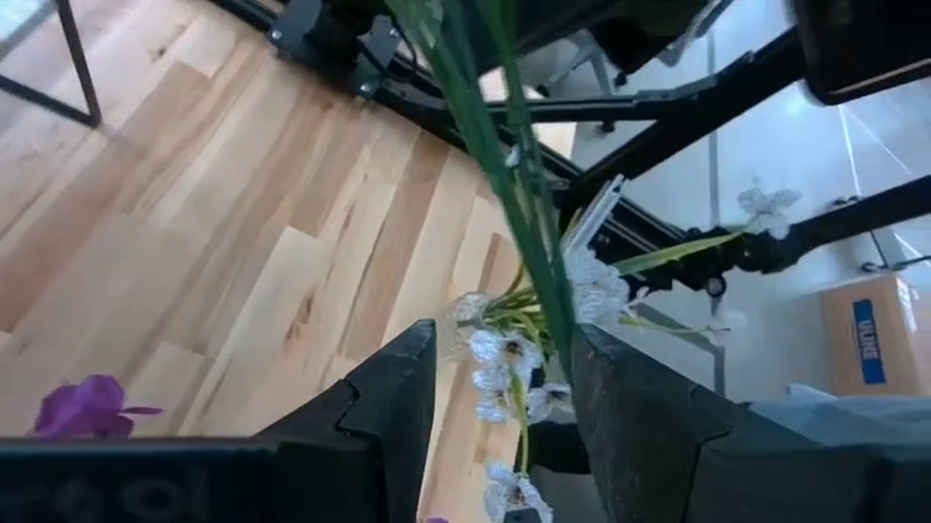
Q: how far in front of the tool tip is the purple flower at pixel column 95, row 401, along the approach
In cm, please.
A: 3.5 centimetres
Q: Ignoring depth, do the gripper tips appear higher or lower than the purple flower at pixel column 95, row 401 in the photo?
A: higher
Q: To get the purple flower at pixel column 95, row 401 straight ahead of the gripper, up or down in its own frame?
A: down
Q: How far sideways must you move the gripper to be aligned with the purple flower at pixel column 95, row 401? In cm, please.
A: 13.7 centimetres left
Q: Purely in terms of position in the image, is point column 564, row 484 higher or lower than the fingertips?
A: lower
